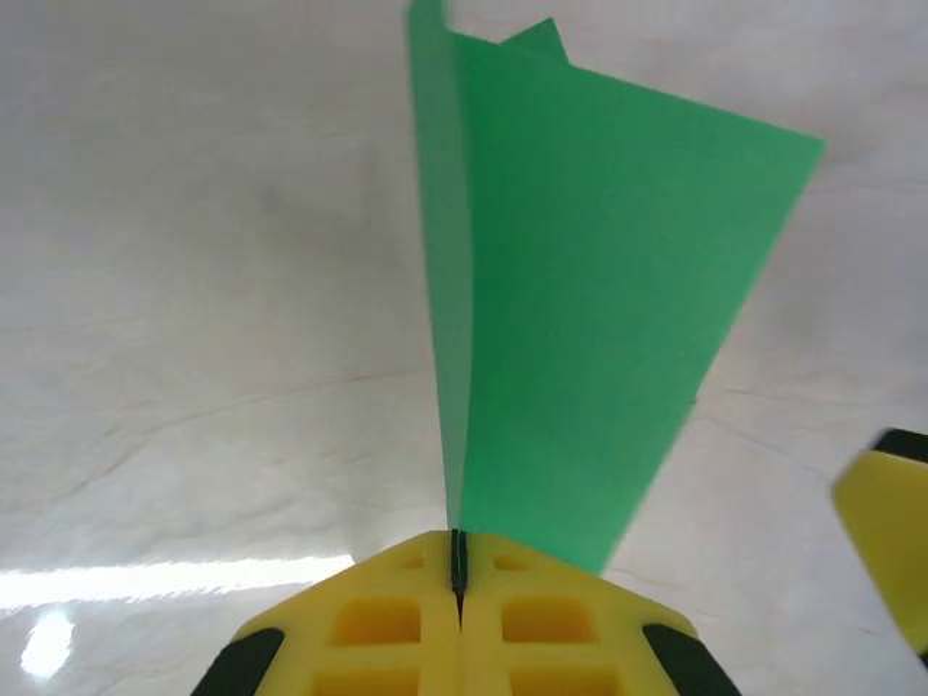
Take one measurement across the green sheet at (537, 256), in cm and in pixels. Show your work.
True size ≈ 16.7 cm
Opposite edges: (445, 465), (616, 80)
Size in pixels = √((616 − 445)² + (465 − 80)²) = 421 px
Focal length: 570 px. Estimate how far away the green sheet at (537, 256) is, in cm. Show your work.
Depth = focal length × true size ÷ size in pixels = 570 × 16.7 ÷ 421 = 22.6 cm
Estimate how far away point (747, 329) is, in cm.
27.4
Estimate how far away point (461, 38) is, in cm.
19.8
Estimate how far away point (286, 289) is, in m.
0.18
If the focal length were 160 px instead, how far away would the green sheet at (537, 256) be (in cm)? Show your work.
Depth = focal length × true size ÷ size in pixels = 160 × 16.7 ÷ 421 = 6.3 cm
